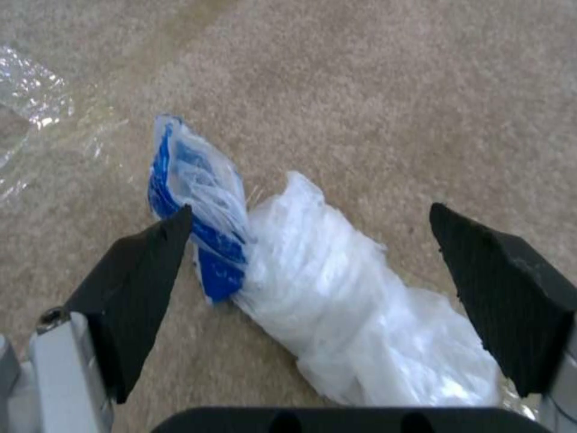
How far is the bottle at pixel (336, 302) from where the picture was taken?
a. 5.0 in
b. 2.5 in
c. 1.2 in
a.
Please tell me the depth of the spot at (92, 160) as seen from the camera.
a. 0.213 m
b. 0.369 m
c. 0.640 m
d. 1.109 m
a.
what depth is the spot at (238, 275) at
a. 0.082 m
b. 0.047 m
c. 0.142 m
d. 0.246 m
c.
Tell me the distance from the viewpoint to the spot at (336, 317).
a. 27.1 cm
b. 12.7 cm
b.
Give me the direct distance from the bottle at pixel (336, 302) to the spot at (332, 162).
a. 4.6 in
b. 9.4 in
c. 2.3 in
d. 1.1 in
a.
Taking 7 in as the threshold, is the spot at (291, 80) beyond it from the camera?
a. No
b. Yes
b.
